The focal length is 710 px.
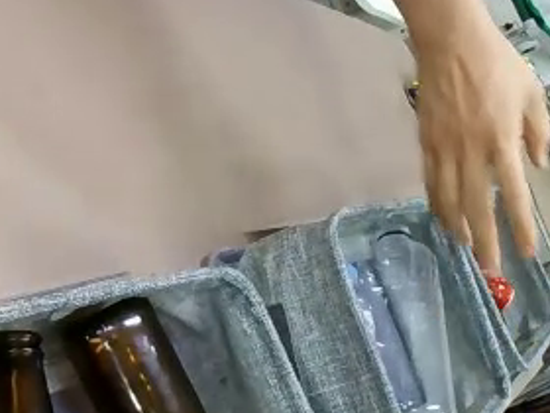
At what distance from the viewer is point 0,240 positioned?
40.0cm

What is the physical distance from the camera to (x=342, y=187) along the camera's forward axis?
77.4cm

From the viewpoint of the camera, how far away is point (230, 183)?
0.608 meters

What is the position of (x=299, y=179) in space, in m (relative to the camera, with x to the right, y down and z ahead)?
(0.024, -0.026, 0.707)

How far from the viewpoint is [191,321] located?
1.434ft

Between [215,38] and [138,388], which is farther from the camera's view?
[215,38]

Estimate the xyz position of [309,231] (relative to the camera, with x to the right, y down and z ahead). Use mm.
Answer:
(23, 17, 487)

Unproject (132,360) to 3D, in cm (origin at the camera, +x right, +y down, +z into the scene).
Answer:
(-7.2, 7.5, 34.7)

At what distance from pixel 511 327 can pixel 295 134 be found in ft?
1.503

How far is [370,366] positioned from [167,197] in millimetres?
198

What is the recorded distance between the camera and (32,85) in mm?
470

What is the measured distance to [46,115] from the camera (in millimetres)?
469

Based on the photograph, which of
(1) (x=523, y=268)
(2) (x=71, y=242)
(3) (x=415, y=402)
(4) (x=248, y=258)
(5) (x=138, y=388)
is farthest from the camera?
(1) (x=523, y=268)

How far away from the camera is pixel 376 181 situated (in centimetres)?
85.0

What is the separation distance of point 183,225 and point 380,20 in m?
0.805

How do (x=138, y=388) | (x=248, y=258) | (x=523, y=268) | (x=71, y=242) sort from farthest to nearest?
(x=523, y=268)
(x=248, y=258)
(x=71, y=242)
(x=138, y=388)

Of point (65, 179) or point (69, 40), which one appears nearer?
point (65, 179)

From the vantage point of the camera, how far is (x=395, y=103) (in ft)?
3.381

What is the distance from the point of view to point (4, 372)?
0.322 meters

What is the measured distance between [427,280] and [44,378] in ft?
1.537

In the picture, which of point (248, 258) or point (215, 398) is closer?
point (215, 398)

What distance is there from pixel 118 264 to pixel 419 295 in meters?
0.356
